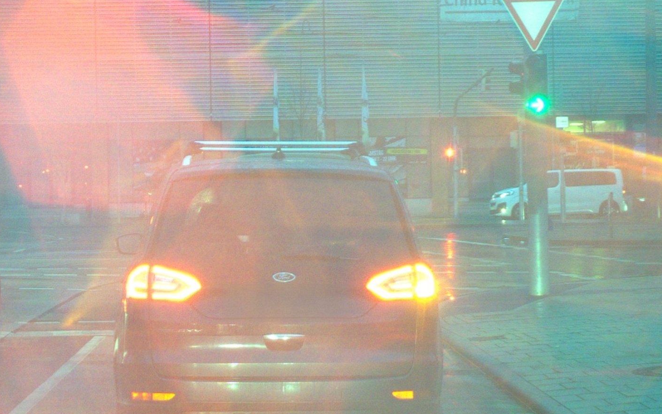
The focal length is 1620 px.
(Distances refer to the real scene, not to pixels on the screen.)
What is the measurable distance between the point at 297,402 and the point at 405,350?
631 millimetres

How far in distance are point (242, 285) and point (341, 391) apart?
2.41 ft

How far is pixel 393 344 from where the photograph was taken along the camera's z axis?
836 centimetres

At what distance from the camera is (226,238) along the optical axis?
8.27 m

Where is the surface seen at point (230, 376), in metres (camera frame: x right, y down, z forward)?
(-0.51, 0.86, 8.25)

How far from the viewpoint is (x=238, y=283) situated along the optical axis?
8246 millimetres

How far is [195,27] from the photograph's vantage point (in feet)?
249

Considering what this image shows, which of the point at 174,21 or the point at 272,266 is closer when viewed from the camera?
the point at 272,266

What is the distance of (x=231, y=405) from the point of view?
8276 mm

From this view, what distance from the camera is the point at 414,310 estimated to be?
8.34 m

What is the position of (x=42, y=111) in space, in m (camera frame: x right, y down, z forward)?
(-13.55, -4.47, 75.82)

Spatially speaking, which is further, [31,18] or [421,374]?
[31,18]

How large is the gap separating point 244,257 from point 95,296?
79 cm

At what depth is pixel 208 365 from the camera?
8.22m

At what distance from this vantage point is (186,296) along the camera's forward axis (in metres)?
8.28

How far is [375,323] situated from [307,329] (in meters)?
0.35

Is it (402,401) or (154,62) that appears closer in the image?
(402,401)

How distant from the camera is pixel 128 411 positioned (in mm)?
8225

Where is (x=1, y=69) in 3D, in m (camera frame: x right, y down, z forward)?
(-15.47, -6.42, 75.86)

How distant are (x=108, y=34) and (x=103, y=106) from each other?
11.1 ft

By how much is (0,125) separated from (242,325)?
69.9 m
